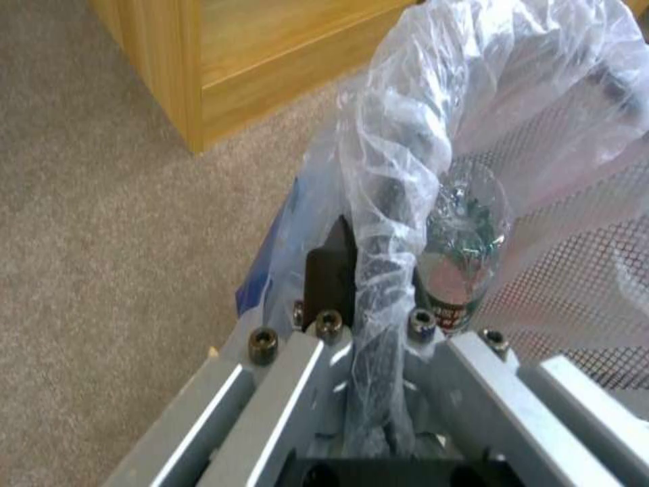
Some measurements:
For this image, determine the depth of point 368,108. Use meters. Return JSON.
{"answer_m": 0.120}

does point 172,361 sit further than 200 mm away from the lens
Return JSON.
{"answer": true}

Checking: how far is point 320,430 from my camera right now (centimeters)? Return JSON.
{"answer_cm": 9.5}

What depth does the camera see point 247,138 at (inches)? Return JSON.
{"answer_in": 22.1}

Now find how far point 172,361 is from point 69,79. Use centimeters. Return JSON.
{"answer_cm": 39.9}

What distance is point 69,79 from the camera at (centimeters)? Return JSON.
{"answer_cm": 51.9}

